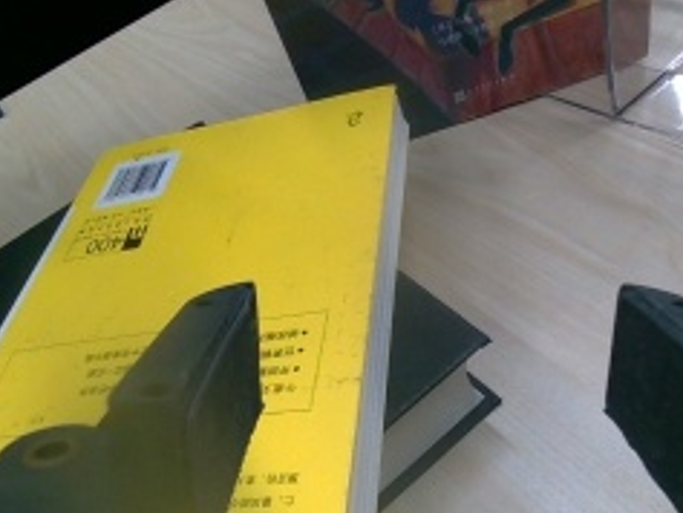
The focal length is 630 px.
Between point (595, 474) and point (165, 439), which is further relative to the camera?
point (595, 474)

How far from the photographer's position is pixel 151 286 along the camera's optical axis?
0.729 feet

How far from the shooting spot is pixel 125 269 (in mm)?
234

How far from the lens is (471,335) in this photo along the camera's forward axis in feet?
0.617

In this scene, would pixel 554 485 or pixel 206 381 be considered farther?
pixel 554 485

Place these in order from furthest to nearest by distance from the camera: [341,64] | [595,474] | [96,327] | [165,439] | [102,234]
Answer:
[341,64]
[102,234]
[96,327]
[595,474]
[165,439]

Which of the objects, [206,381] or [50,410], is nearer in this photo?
[206,381]

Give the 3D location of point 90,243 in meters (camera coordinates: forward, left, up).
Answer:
(0.253, 0.098, 0.005)

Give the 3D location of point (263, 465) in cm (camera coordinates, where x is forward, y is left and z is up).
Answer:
(15.5, 1.9, -5.2)

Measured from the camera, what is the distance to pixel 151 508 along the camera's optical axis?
7.4 cm

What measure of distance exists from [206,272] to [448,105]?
16.2 cm

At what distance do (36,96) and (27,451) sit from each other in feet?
1.692

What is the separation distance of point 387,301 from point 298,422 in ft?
0.170

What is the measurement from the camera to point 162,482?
0.239 feet

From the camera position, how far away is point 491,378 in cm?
21.8

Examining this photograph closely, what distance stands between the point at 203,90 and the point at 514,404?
12.54 inches

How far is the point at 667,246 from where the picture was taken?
0.233 m

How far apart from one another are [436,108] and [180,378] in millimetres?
264

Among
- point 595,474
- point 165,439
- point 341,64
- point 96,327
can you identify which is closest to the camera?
point 165,439

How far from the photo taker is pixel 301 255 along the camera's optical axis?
8.13 inches

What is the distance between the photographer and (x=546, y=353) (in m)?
0.219

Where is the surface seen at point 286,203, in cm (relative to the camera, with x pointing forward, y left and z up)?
(22.9, 1.9, 1.9)

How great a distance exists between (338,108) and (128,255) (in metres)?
0.102
